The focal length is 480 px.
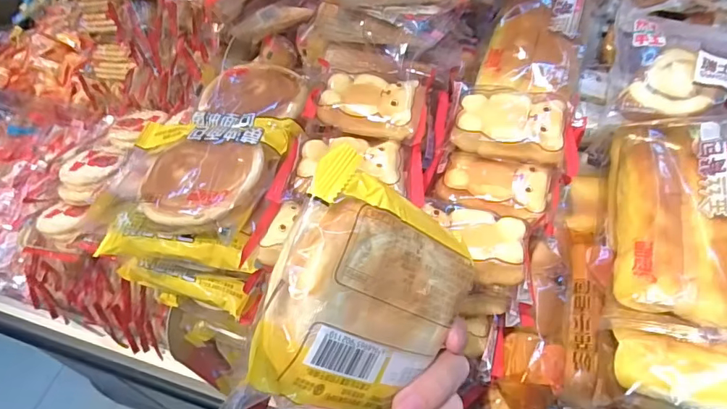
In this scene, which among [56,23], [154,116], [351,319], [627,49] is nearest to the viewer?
[351,319]

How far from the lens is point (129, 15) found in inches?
21.77

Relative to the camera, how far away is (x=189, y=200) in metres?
0.36

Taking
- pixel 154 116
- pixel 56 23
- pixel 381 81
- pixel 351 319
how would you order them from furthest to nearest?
pixel 56 23
pixel 154 116
pixel 381 81
pixel 351 319

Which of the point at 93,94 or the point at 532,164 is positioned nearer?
the point at 532,164

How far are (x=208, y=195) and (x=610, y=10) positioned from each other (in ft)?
1.32

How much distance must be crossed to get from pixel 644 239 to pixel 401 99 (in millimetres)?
200

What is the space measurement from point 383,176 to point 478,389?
18.7 centimetres

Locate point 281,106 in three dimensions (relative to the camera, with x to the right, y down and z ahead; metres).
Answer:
(-0.073, -0.087, 0.426)

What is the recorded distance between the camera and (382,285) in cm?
20.9

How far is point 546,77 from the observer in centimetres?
38.5

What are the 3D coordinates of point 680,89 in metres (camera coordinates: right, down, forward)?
(0.264, -0.096, 0.398)

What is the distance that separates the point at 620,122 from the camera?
0.41 m

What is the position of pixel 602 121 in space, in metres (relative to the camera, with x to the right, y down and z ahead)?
(0.211, -0.073, 0.421)

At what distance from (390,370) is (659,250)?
8.76 inches

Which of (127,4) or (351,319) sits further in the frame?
(127,4)

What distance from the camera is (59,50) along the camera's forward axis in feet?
2.44

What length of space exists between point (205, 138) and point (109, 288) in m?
0.29

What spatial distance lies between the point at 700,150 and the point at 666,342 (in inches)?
5.78

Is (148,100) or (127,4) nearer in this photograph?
(127,4)

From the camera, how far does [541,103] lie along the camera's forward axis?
35.6 cm

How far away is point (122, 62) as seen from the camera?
0.64 m

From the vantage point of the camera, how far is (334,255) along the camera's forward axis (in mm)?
198
